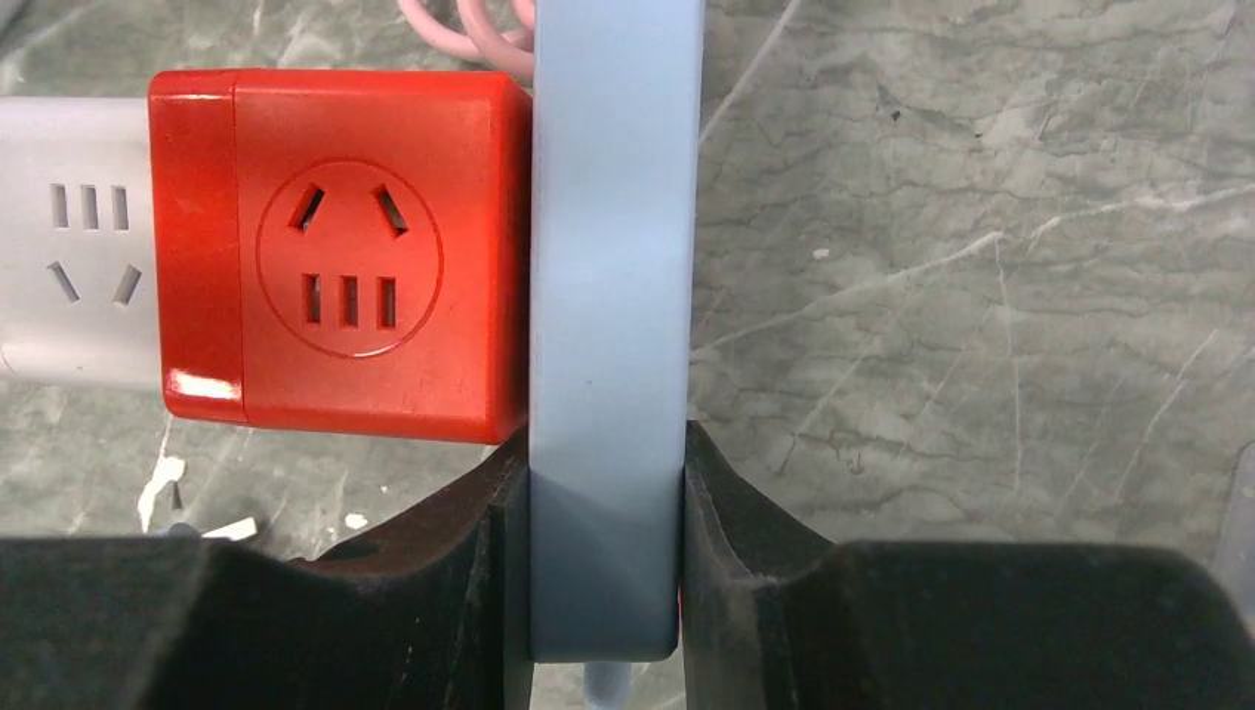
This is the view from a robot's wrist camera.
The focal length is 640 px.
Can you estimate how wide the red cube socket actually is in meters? Approx. 0.060 m
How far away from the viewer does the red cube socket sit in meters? Approx. 0.099 m
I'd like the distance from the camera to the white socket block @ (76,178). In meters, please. Approx. 0.112 m
